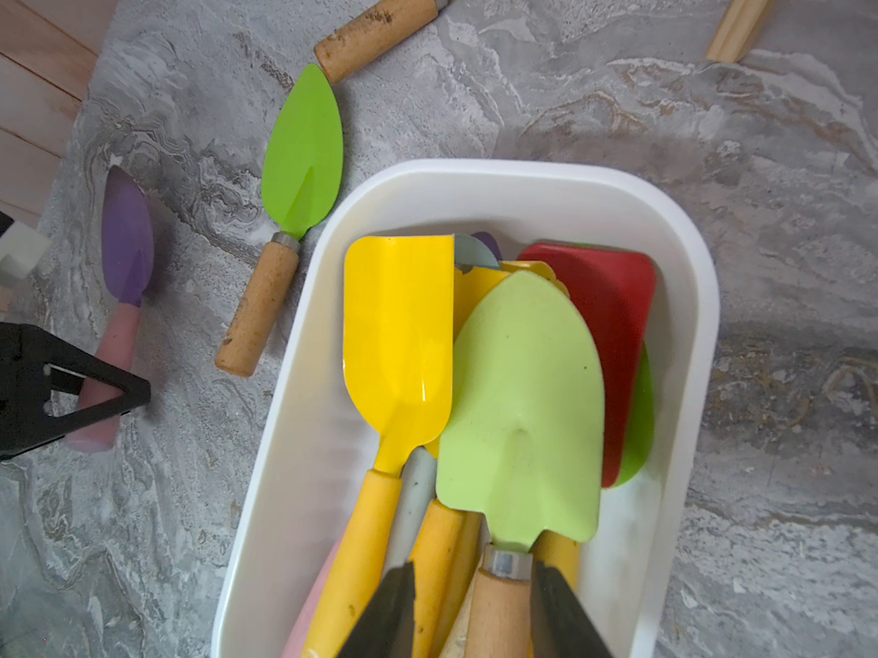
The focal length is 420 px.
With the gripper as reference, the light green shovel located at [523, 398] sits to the right.
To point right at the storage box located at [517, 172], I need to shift 0.6 in to the right and 2.9 in up.
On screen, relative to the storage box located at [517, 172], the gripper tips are lower.
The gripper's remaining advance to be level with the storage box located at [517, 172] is 4.2 in.
